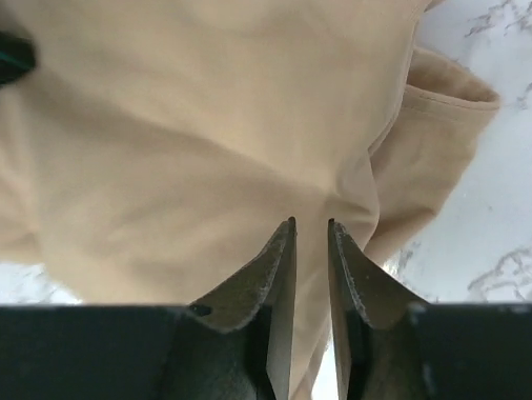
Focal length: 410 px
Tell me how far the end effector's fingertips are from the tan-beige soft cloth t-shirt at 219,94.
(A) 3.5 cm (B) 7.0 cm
B
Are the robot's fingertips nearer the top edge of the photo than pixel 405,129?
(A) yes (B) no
B
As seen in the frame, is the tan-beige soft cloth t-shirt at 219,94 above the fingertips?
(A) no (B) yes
B
